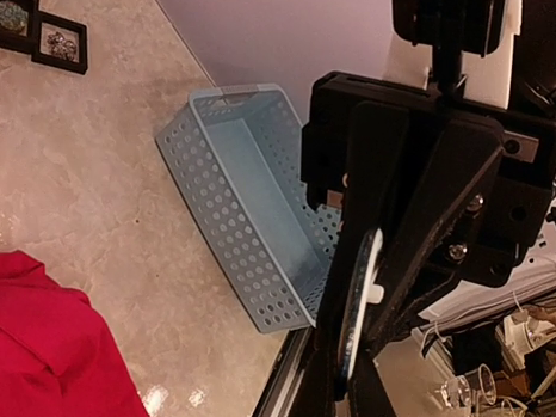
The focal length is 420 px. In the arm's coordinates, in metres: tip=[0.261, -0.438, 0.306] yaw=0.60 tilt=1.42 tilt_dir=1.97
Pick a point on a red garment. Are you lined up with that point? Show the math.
Red garment: pixel (38, 373)
Going straight down, the gripper lands at: (38, 412)
Error right in the picture ≈ -0.010 m
Error up in the picture ≈ 0.024 m
Picture right, in the arm's axes = (cos(yaw), sin(yaw)) = (cos(0.60), sin(0.60)) = (0.825, 0.565)
Picture up, in the arm's axes = (-sin(yaw), cos(yaw)) = (-0.565, 0.825)
Move = error right × picture right + error up × picture up = -0.010 × (0.825, 0.565) + 0.024 × (-0.565, 0.825) = (-0.022, 0.014) m
Target = tip + move = (0.261, -0.438) + (-0.022, 0.014) = (0.239, -0.424) m
Distance to move = √((-0.022)² + 0.014²) = 0.026 m
Lined up (within 0.02 m)? 0.026 ≥ 0.02, so no
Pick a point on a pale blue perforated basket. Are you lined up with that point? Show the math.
Pale blue perforated basket: pixel (227, 197)
Going straight down, the gripper lands at: (38, 412)
Error right in the picture ≈ 0.098 m
Error up in the picture ≈ 0.266 m
Picture right, in the arm's axes = (cos(yaw), sin(yaw)) = (cos(0.60), sin(0.60)) = (0.825, 0.565)
Picture up, in the arm's axes = (-sin(yaw), cos(yaw)) = (-0.565, 0.825)
Move = error right × picture right + error up × picture up = 0.098 × (0.825, 0.565) + 0.266 × (-0.565, 0.825) = (-0.069, 0.275) m
Target = tip + move = (0.261, -0.438) + (-0.069, 0.275) = (0.192, -0.163) m
Distance to move = √((-0.069)² + 0.275²) = 0.284 m
Lined up (within 0.02 m)? 0.284 ≥ 0.02, so no
